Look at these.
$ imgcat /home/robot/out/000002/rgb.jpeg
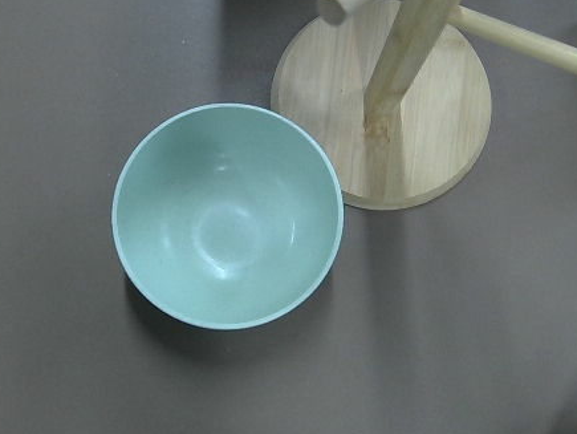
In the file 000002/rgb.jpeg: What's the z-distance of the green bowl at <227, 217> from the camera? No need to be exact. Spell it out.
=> Forty centimetres
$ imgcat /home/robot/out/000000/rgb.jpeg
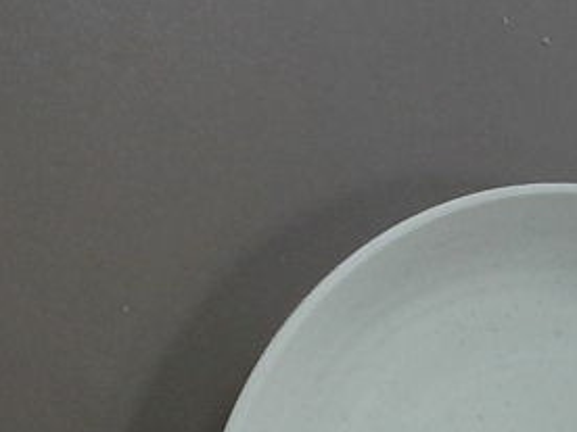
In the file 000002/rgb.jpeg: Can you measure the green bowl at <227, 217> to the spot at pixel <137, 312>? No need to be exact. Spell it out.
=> Nine centimetres
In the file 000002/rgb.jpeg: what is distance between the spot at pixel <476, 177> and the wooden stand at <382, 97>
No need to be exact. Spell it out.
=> Nine centimetres
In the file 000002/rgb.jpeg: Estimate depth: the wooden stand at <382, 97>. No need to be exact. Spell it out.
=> Thirty-nine centimetres
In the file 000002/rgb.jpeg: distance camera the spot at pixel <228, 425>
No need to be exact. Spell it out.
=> Thirty-nine centimetres
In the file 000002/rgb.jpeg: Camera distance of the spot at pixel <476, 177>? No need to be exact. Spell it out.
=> Forty-two centimetres
